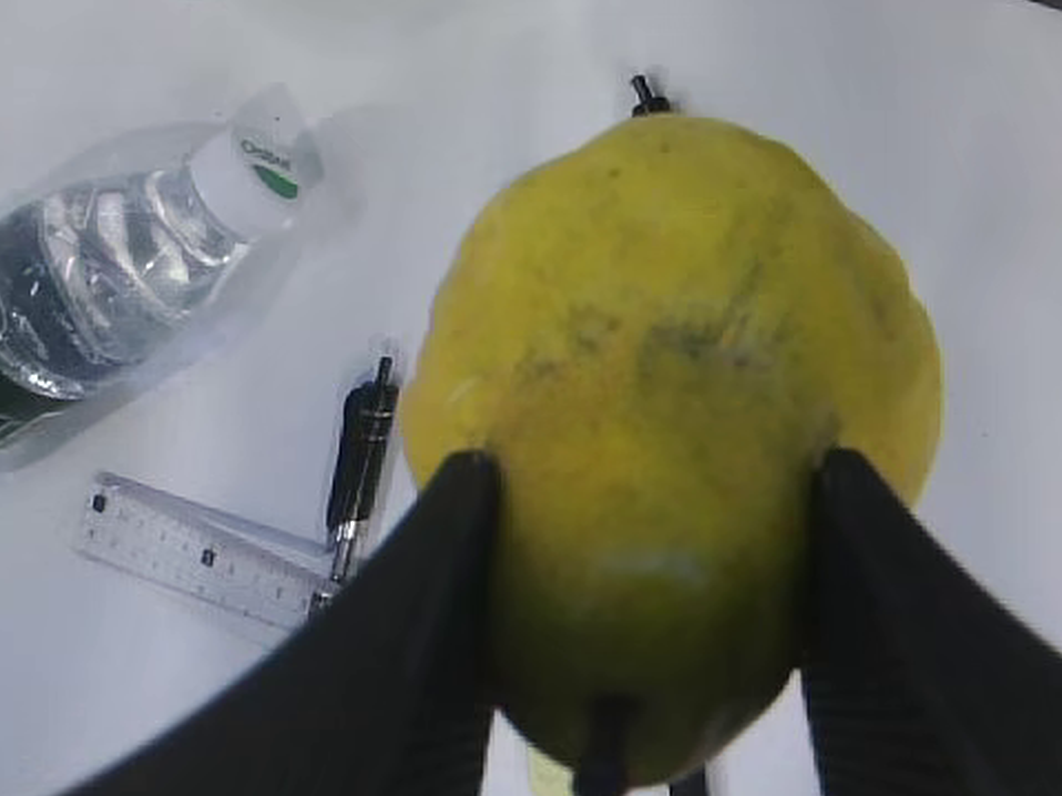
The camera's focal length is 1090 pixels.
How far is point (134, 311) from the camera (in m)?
0.348
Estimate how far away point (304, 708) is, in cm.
7.2
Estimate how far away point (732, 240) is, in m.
0.121
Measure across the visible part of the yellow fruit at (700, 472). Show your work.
Real size ≈ 6.5 cm
Edge pixels: (577, 152), (783, 686)
Apparent size = √((783 − 577)² + (686 − 152)²) = 572 px
